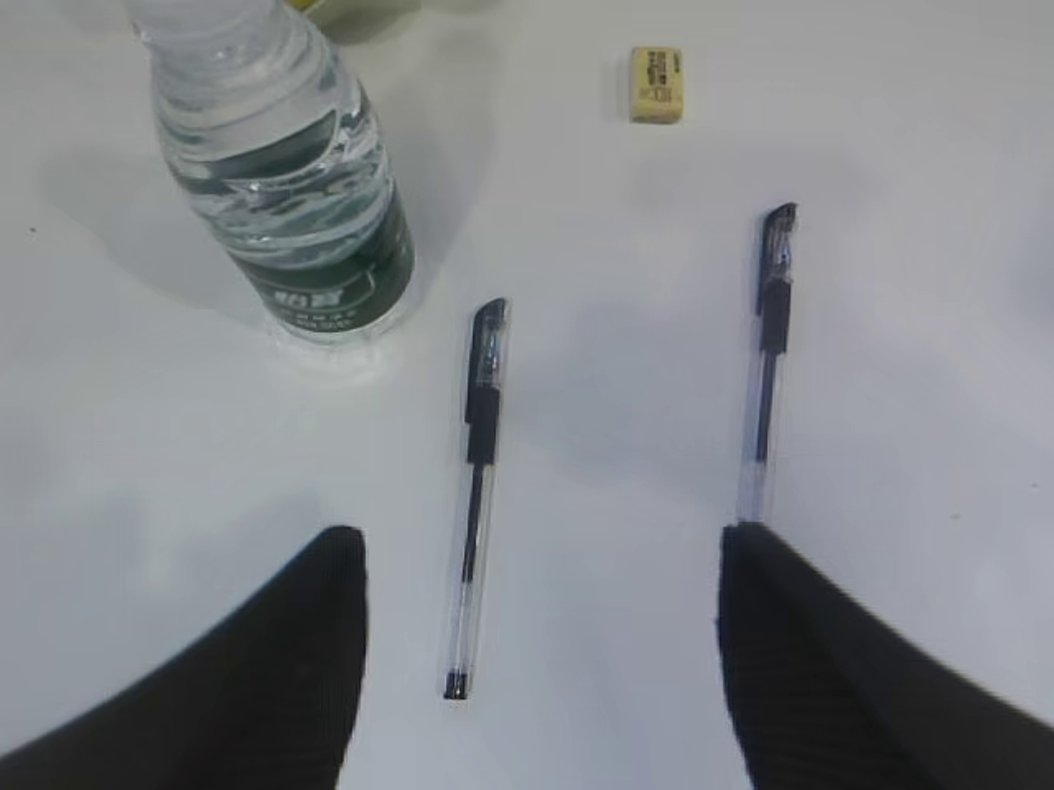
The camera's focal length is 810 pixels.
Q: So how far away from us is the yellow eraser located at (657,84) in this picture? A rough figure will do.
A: approx. 36 cm
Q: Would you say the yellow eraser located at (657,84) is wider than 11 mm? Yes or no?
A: yes
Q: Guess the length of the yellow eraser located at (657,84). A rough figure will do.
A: approx. 4 cm
